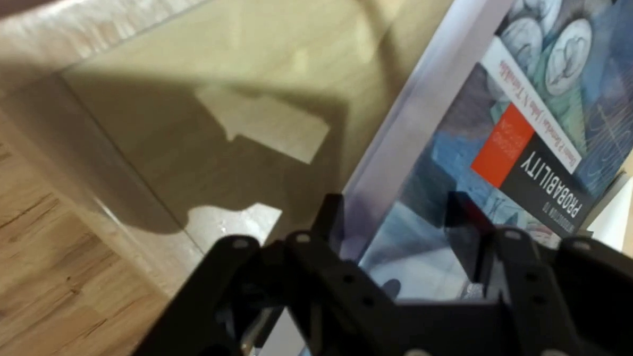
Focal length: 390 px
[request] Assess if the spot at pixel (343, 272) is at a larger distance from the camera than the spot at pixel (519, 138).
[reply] no
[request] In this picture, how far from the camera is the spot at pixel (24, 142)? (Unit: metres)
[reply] From the viewpoint of this photo, the spot at pixel (24, 142) is 0.106 m away.
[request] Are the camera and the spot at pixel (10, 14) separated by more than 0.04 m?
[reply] yes
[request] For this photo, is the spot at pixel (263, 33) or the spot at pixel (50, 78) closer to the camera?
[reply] Weighing the spot at pixel (263, 33) against the spot at pixel (50, 78) for camera distance, the nearer is the spot at pixel (50, 78).
